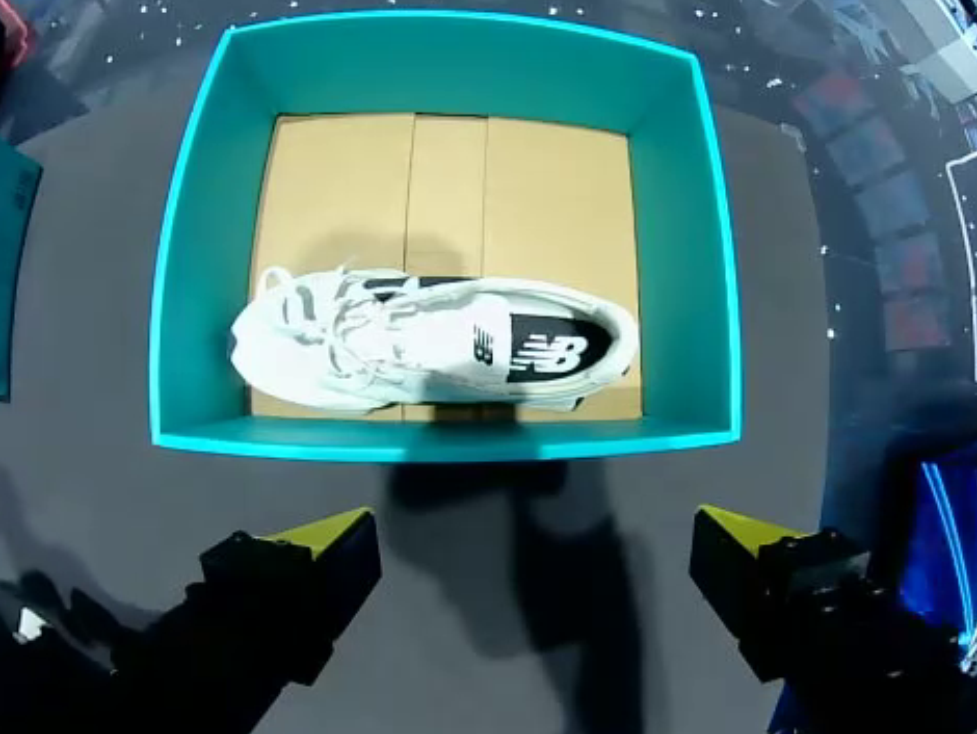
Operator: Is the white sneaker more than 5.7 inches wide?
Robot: No.
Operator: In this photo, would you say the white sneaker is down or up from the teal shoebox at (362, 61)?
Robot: Down.
